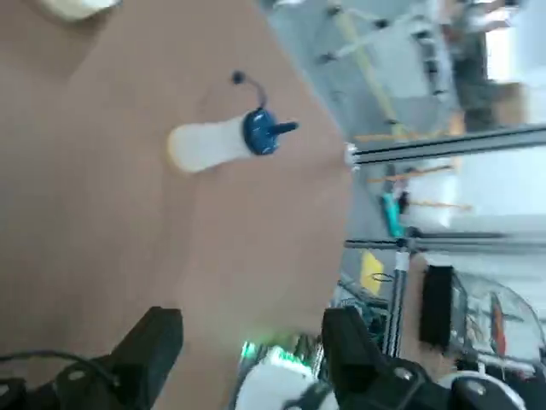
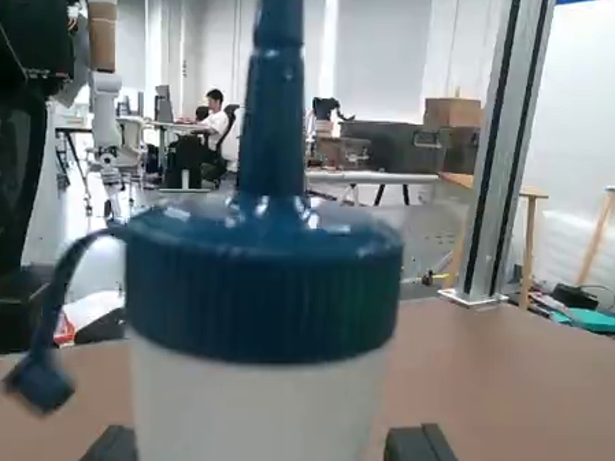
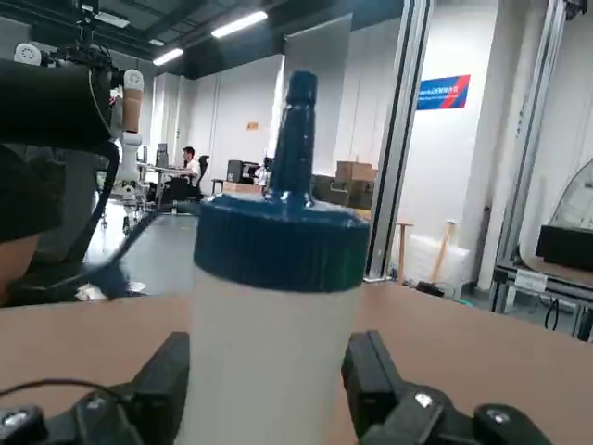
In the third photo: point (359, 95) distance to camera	475.5 cm.
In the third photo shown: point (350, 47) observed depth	488.0 cm.
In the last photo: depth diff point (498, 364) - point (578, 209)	-90.7 cm.
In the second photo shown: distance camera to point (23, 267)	85.2 cm.
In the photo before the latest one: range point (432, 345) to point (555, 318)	266.1 cm.
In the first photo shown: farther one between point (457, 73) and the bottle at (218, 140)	Point (457, 73).
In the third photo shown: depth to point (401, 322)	47.6 cm.
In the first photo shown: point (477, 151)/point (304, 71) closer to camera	Point (477, 151).
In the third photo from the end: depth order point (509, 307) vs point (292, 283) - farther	Point (509, 307).
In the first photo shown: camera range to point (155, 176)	45.4 cm.
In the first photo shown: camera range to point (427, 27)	222.6 cm.
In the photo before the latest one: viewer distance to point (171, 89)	631.6 cm.
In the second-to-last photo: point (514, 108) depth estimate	55.9 cm.
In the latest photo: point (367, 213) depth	275.5 cm.
